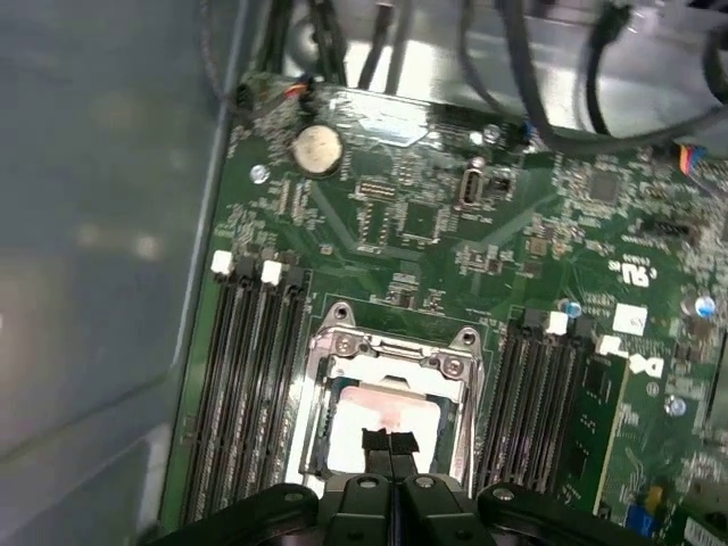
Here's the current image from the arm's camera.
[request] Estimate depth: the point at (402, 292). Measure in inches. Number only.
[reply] 7.7
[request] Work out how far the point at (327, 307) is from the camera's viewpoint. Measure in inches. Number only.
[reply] 7.8
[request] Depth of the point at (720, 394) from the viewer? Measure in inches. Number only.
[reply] 7.5
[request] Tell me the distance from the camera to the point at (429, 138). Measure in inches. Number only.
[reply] 7.7
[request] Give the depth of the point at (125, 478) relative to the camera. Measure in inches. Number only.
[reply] 6.8
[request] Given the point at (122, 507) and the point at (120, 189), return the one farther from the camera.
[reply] point at (122, 507)
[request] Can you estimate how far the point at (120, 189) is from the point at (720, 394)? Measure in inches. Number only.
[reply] 9.6
